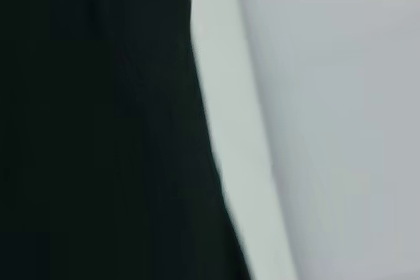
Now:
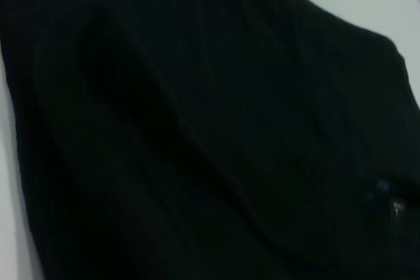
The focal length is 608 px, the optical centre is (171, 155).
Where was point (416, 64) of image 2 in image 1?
out of view
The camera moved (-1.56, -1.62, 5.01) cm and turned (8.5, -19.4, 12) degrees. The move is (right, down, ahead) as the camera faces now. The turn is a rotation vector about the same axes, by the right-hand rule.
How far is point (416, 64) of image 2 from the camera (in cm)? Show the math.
Same point in image 1: out of view, so can't triangulate
Depth by eye ~ 75.3 cm
